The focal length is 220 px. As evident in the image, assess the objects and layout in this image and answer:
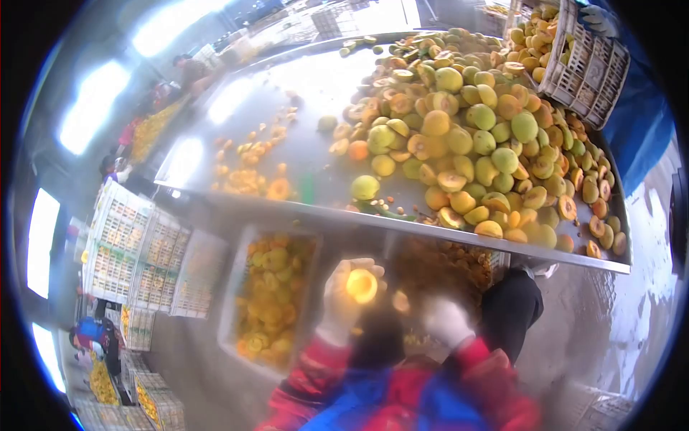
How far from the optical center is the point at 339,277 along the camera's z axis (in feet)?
1.137

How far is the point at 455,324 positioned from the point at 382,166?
39.4cm

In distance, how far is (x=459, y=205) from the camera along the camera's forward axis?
1.369ft

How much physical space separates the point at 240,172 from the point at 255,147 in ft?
0.397

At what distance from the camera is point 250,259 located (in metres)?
0.792

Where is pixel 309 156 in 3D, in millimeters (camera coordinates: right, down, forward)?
(-139, -220, 703)

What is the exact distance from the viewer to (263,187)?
25.89 inches

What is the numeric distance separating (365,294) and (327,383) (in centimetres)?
17.1

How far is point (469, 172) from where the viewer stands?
416 mm

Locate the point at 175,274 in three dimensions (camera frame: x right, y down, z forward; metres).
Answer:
(-0.889, 0.259, 0.830)

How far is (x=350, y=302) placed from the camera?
13.63 inches

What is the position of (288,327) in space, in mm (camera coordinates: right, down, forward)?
(-209, 346, 653)

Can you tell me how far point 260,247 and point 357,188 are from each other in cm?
48.7

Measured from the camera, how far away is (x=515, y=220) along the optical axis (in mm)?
350

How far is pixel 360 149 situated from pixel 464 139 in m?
0.270

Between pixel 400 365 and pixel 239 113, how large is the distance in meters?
1.817

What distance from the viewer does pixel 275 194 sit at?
0.603 meters

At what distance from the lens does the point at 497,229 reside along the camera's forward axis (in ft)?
1.146
